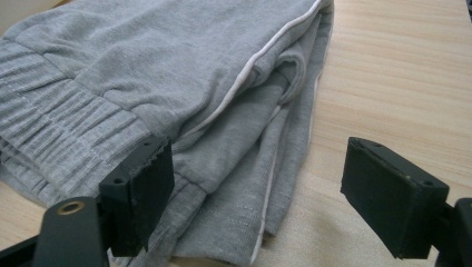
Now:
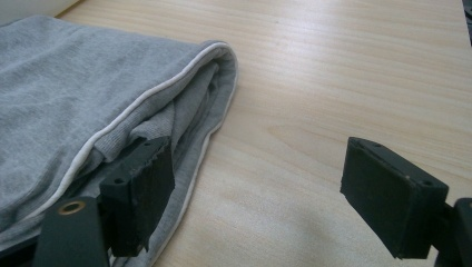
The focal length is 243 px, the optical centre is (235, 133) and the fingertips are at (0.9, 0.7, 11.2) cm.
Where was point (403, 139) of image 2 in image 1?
[406, 146]
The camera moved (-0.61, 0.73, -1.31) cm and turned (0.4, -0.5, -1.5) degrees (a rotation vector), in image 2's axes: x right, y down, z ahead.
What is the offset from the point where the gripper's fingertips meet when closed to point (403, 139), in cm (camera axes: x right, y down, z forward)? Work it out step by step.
Match in image 1: (406, 146)
Lens distortion: small
Corrected for the turn = (406, 146) rotated by (-0.4, 0.5, 1.5) degrees = (409, 152)
Parallax in y = 152 - 139 = 13 px
Pixels from centre = 152 - 133 = 19 px
Depth = (focal length * move down - pixels from centre * move ahead) / parallax = (243 * 0.73 - 19 * (-1.31)) / 13 = (177.39 - (-24.89)) / 13 = 202.28 / 13 = 15.6 cm
Right of the camera = (x - centre x) * depth / focal length = (403 - 235) * 15.6 / 243 = 10.8 cm
Down from the camera = (y - centre y) * depth / focal length = (139 - 133) * 15.6 / 243 = 0.4 cm
From the fingertips = (right, down, depth) - fingertips = (10.8, 0.4, 15.6) - (0.9, 0.7, 11.2) = (9.9, -0.3, 4.4) cm
Between the fingers? no
